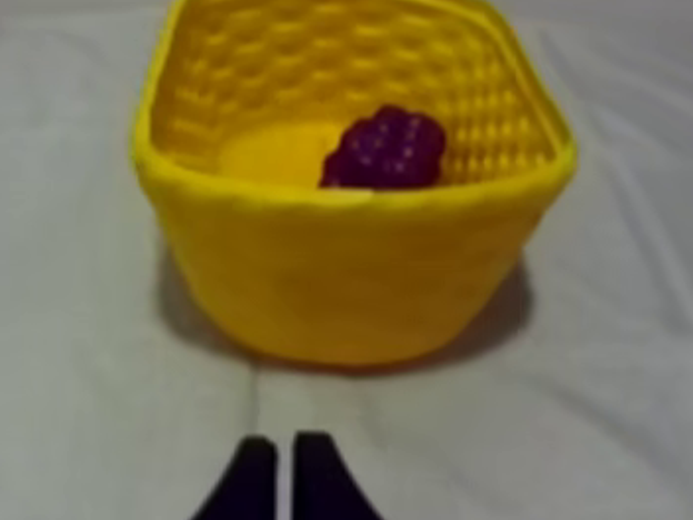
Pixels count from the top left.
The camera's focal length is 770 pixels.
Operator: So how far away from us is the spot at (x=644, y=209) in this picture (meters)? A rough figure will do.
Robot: It's roughly 0.44 m from the lens.
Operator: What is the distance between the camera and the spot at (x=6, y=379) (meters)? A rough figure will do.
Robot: Approximately 0.32 m.
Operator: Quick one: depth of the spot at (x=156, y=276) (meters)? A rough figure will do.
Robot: Roughly 0.38 m.
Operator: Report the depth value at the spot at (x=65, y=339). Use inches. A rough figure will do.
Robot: Around 13 in.
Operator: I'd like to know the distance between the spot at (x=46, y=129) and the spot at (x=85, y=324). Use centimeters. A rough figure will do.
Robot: ~18 cm
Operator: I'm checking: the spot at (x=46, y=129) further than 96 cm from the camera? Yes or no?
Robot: No
